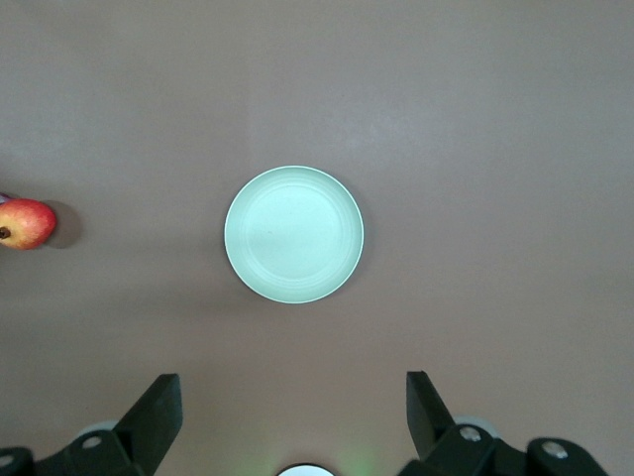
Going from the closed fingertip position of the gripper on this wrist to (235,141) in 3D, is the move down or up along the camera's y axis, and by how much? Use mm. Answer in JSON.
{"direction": "up", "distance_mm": 218}

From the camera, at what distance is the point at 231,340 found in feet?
2.21

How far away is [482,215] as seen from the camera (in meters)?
0.65

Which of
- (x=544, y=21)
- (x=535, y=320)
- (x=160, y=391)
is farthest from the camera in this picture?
(x=535, y=320)

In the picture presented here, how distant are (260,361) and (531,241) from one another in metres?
0.52

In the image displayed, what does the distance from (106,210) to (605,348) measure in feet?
3.00

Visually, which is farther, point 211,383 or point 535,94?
point 211,383

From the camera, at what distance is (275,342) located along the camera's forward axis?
676 mm

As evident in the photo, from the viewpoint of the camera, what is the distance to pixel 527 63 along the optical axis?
1.999ft

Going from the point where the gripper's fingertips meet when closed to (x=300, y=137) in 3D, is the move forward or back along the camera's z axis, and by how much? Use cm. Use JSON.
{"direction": "forward", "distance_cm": 45.6}

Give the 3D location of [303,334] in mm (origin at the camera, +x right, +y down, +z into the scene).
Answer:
(-28, 167, 675)

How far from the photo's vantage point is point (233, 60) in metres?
0.60

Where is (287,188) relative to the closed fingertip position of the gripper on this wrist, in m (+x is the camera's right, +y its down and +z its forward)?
(-0.041, -0.142, 0.464)

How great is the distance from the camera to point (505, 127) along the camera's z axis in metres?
0.62

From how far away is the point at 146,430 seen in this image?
0.388 feet

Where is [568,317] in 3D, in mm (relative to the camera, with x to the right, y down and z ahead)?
(447, 141, 683)

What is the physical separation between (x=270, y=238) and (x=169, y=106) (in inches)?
10.40

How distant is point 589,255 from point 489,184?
224mm

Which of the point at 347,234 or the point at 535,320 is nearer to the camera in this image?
the point at 347,234

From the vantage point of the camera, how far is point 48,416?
2.252 feet

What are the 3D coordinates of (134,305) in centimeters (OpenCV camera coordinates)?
(-31.9, 11.4, 65.8)

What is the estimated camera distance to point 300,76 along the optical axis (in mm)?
604

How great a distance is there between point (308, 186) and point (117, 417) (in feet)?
1.78

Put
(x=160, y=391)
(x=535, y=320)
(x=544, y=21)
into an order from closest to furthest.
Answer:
1. (x=160, y=391)
2. (x=544, y=21)
3. (x=535, y=320)

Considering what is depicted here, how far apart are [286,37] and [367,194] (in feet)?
0.91

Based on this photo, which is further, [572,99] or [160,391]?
[572,99]

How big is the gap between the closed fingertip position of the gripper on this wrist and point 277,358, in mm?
543
